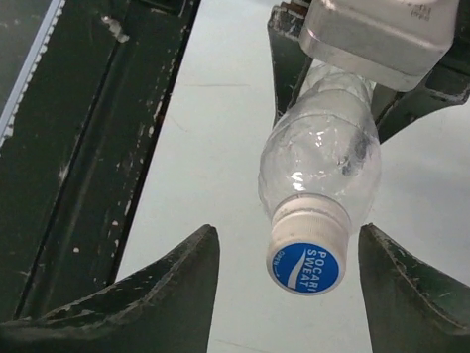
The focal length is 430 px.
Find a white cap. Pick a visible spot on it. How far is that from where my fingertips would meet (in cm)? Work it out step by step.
Where the fingertips would meet: at (287, 234), depth ≈ 14.9 cm
White cap: at (310, 229), depth ≈ 15.2 cm
Forward = object depth − fingertip depth = 15.2 − 14.9 = 0.3 cm
Right of the fingertips ≈ 0.8 cm
Down from the fingertips ≈ -0.1 cm
Distance = √(forward² + right² + down²) = √(0.3² + 0.8² + (-0.1)²) = 0.9 cm
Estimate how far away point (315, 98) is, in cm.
20.4
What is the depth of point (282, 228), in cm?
15.6
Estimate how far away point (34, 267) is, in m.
0.355
